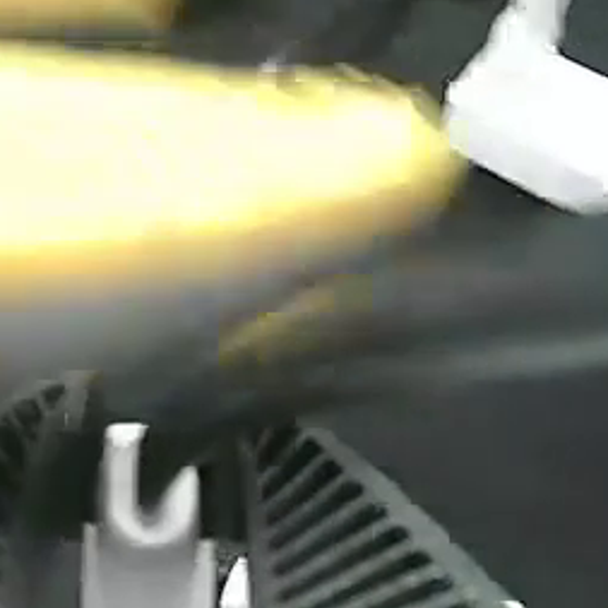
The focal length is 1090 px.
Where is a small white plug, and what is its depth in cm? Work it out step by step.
Pixel: (147, 553)
Opposite edges: (82, 533), (203, 533)
Apparent size = 203 - 82 = 121 px
Actual size ~ 1.3 cm
Distance = focal length * actual size / apparent size = 1090 * 1.3 / 121 = 11.7 cm
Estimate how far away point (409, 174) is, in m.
0.096
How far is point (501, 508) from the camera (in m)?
0.225
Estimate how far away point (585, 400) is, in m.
0.236
